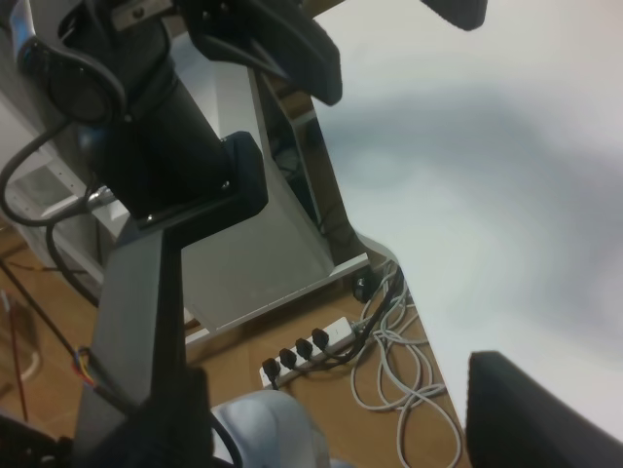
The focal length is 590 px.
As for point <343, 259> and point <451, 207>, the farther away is point <343, 259>.
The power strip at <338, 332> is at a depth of 1.34 meters.
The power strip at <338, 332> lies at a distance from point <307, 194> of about 0.41 meters.
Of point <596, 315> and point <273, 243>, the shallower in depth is point <596, 315>.
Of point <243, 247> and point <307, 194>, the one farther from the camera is point <307, 194>.
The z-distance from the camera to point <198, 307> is 1.38 meters.
